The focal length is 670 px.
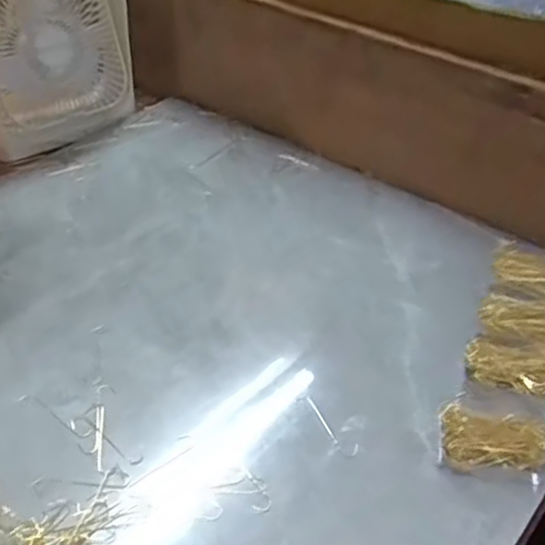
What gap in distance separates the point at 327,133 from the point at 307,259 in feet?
0.698

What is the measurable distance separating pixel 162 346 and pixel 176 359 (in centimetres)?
1.9

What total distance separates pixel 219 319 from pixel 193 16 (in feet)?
1.425

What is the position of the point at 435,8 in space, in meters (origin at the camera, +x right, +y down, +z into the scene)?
(0.156, -0.253, 0.703)

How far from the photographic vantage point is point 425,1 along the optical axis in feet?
2.322

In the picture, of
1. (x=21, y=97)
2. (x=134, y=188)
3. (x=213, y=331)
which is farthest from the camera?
(x=21, y=97)

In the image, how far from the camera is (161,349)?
0.543 m

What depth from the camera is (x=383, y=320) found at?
599 millimetres

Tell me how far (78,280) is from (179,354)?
0.125 metres

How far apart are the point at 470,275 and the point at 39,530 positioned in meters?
0.433

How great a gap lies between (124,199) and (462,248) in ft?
1.115

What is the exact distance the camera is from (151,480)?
439mm

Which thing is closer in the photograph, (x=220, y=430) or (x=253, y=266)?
(x=220, y=430)

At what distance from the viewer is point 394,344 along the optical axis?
57.3 centimetres

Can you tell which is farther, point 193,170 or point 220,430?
point 193,170

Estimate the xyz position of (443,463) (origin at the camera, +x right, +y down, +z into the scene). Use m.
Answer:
(0.118, 0.133, 0.465)

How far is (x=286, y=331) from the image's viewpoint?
56.4cm

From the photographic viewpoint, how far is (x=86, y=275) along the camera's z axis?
0.601m

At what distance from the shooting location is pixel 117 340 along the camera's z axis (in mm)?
544

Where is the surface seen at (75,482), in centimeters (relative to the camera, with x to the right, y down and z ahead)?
(-13.3, 14.1, 43.2)

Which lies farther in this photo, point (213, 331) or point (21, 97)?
point (21, 97)

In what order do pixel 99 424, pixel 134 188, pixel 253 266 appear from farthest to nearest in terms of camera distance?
pixel 134 188 → pixel 253 266 → pixel 99 424

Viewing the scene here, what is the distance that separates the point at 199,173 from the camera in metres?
0.757
